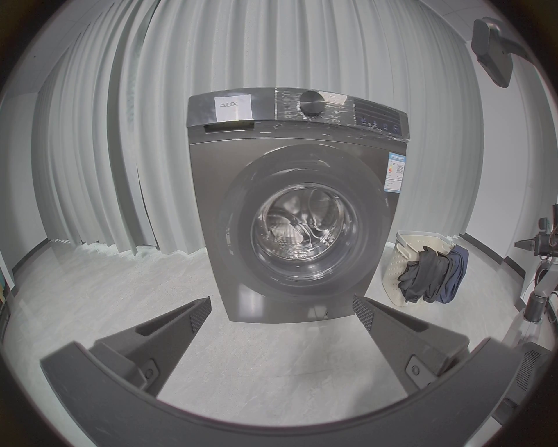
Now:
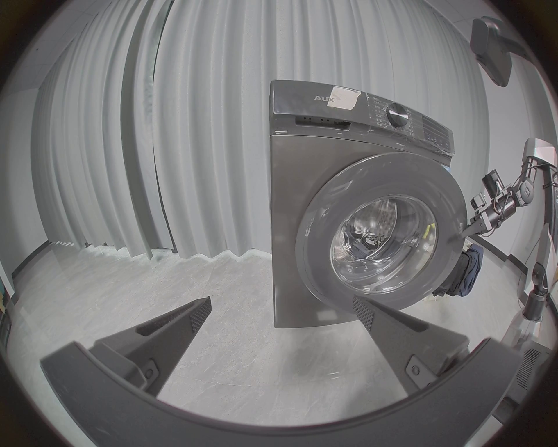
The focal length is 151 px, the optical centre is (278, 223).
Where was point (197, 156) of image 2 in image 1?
[172, 160]
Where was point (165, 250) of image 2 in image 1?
[150, 247]
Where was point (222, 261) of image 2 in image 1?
[198, 257]
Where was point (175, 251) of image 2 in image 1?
[158, 247]
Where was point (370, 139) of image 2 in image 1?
[278, 134]
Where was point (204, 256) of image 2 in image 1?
[183, 252]
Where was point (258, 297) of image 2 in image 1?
hidden
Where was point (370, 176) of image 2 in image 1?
[279, 171]
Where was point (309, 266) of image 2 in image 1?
[235, 259]
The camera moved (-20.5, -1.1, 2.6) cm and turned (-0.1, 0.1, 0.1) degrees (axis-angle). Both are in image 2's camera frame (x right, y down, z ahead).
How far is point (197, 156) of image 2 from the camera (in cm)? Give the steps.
Match in image 1: (172, 160)
Lens distortion: too large to triangulate
Depth: about 75.8 cm
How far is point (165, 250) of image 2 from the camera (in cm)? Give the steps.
Match in image 1: (150, 247)
Lens distortion: too large to triangulate
Depth: about 106.2 cm
